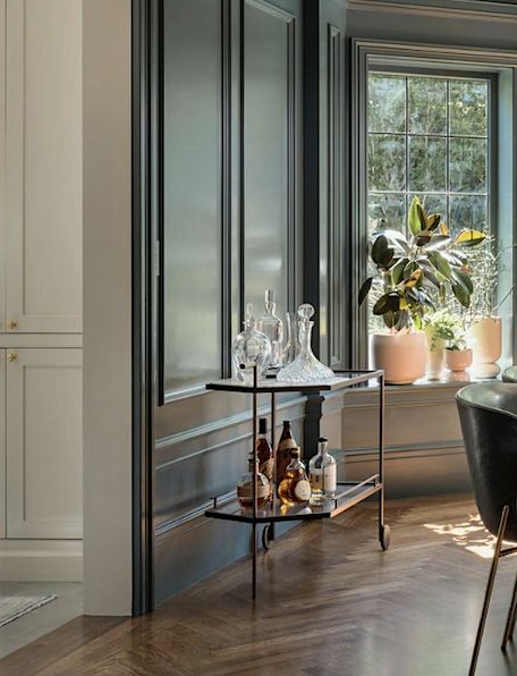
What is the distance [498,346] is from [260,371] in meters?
2.61

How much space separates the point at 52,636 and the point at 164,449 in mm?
827

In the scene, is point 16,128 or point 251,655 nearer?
point 251,655

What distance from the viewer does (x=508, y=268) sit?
7.01 m

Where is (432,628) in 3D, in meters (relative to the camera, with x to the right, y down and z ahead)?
(0.63, 1.05, 4.02)

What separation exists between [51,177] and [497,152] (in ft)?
11.0

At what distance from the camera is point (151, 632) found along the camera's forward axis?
160 inches

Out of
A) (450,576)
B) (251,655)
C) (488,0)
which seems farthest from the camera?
(488,0)

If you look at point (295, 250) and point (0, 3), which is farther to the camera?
point (295, 250)

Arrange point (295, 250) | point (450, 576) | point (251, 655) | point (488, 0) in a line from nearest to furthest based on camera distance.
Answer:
point (251, 655), point (450, 576), point (295, 250), point (488, 0)

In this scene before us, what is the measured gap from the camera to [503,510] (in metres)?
3.30

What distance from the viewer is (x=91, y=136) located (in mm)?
4251

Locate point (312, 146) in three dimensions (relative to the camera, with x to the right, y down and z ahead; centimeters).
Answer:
(28, -101, 583)

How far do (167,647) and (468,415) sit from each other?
1368mm

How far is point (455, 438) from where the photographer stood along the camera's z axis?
656 cm

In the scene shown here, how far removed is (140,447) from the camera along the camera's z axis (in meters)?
4.27

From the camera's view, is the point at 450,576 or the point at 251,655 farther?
the point at 450,576

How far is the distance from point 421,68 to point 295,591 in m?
3.62

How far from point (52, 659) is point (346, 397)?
9.00ft

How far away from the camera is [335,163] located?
20.0 ft

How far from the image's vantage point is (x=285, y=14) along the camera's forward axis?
5549mm

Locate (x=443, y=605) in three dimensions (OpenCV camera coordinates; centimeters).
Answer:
(71, 103, 429)

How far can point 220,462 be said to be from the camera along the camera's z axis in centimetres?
495
